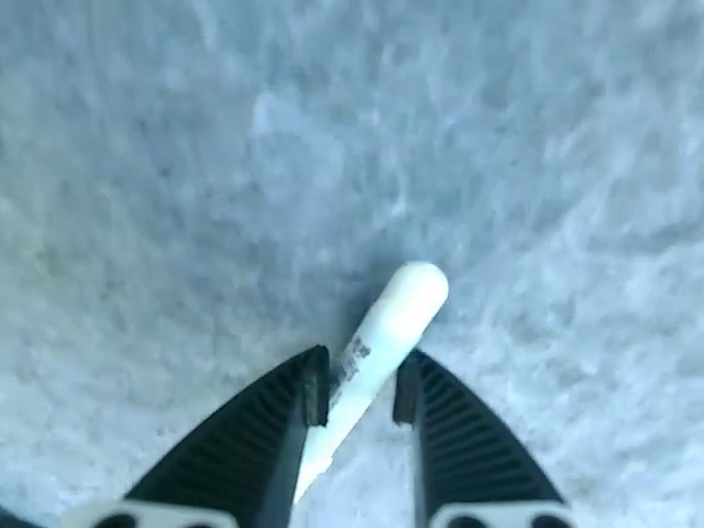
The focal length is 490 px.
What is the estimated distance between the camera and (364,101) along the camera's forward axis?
86mm

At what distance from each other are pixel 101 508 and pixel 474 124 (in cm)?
8.3

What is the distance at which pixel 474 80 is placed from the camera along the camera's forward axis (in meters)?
0.083

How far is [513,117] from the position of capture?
8.6 centimetres

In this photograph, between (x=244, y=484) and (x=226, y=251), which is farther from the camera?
(x=226, y=251)

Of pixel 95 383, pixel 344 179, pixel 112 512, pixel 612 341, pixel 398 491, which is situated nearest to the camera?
pixel 112 512

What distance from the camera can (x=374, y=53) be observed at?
8.1 centimetres

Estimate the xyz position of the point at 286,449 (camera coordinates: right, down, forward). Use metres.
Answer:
(-0.015, 0.035, 0.095)

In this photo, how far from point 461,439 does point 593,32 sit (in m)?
0.073

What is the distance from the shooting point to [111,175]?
0.099m

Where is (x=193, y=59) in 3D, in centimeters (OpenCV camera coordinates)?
(-2.9, -3.5, 8.4)

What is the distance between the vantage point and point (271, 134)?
91 mm

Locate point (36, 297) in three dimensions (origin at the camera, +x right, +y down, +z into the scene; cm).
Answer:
(-8.0, 0.8, 12.1)

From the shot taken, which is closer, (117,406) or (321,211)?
(321,211)

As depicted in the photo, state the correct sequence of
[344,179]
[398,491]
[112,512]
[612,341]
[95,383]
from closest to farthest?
1. [112,512]
2. [344,179]
3. [612,341]
4. [95,383]
5. [398,491]

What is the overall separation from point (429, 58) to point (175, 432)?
0.132 metres

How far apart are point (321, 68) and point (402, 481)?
0.429ft

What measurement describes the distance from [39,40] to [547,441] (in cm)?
15.0

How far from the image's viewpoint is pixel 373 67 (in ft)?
0.271

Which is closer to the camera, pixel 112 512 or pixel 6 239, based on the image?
pixel 112 512

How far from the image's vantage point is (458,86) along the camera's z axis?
0.083m

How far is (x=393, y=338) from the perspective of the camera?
4.28 inches
